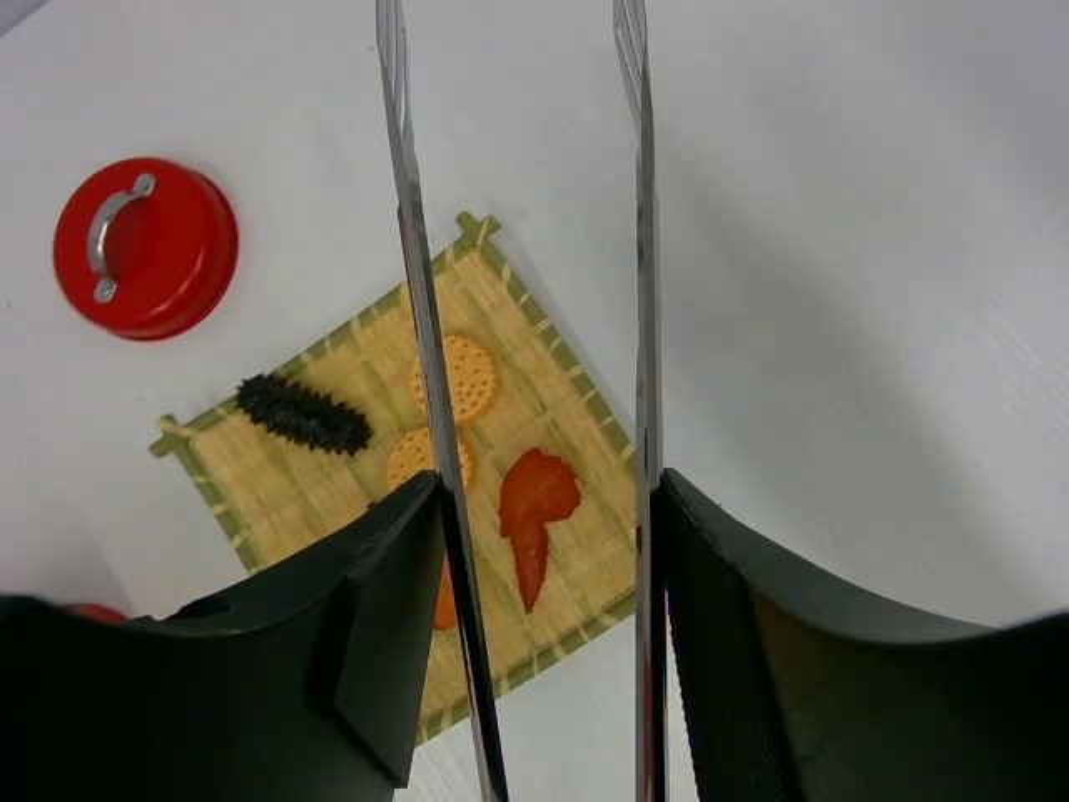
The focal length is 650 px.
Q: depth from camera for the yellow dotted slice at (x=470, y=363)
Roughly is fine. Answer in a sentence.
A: The depth is 339 millimeters.
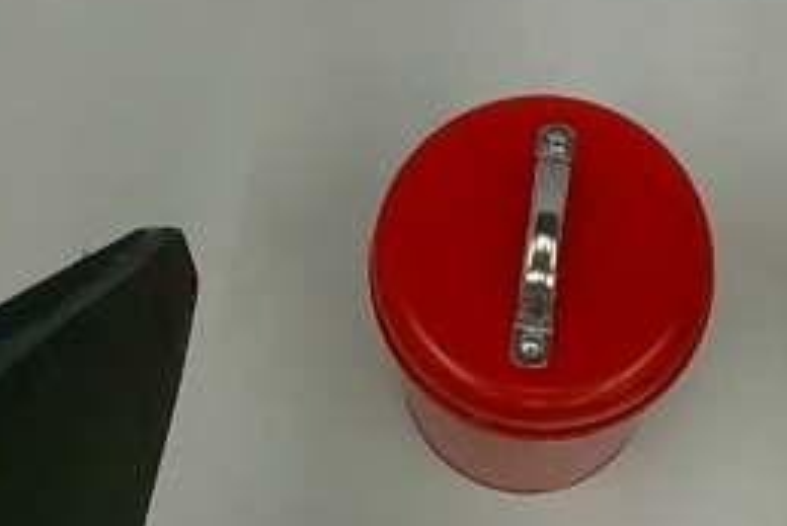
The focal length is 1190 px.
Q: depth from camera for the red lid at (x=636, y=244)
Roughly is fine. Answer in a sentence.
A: The depth is 367 millimeters.
